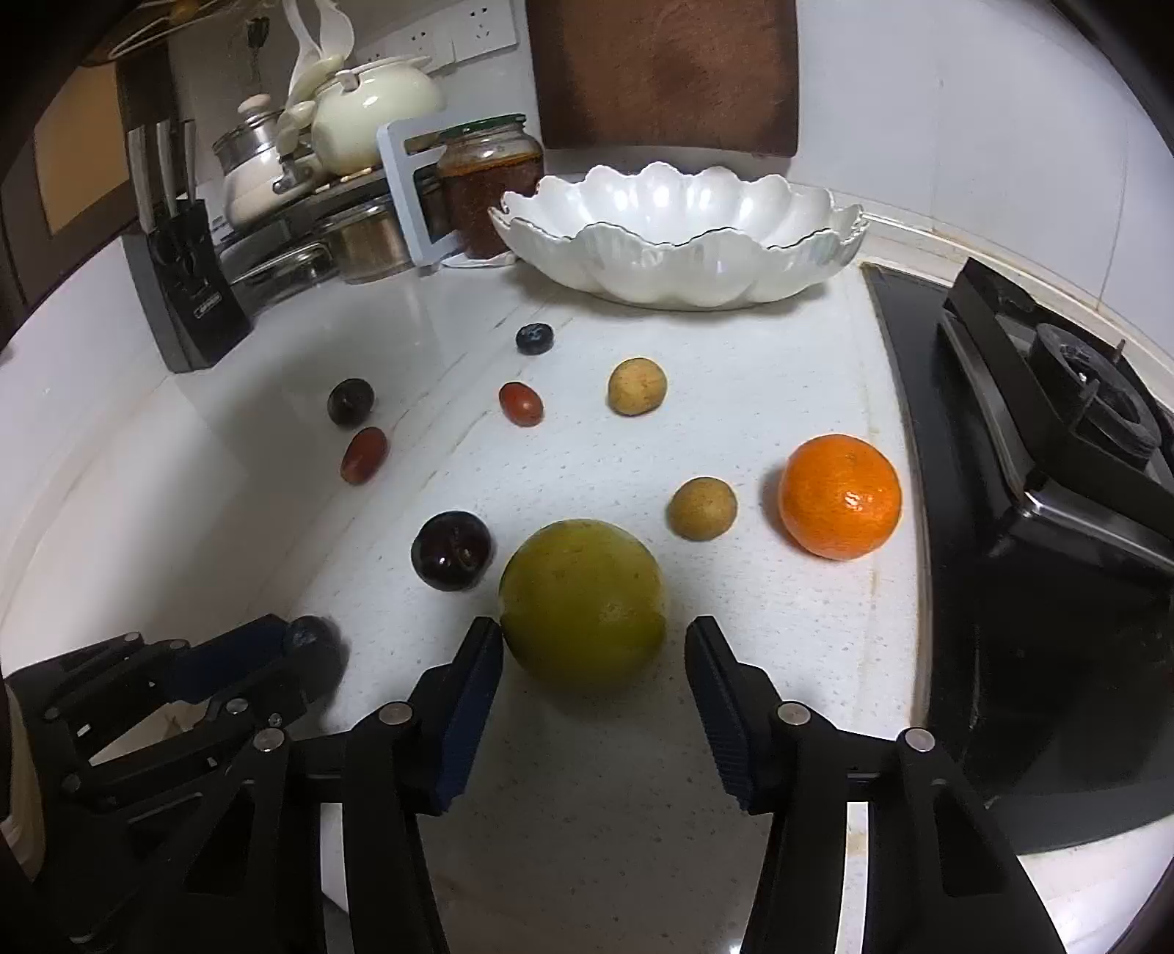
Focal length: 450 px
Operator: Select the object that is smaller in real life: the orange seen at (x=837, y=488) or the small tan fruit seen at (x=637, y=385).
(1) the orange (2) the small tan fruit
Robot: (2) the small tan fruit
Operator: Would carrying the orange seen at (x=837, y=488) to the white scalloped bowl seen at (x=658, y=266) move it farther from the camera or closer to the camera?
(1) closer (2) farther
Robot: (2) farther
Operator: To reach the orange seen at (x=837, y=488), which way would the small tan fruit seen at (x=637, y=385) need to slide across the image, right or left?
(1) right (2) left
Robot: (1) right
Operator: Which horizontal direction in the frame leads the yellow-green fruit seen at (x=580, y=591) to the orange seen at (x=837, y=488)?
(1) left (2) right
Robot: (2) right
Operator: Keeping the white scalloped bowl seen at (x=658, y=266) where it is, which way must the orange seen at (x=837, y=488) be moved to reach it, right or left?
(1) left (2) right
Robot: (1) left
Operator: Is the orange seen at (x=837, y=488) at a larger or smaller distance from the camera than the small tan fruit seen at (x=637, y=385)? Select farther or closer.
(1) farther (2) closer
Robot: (2) closer
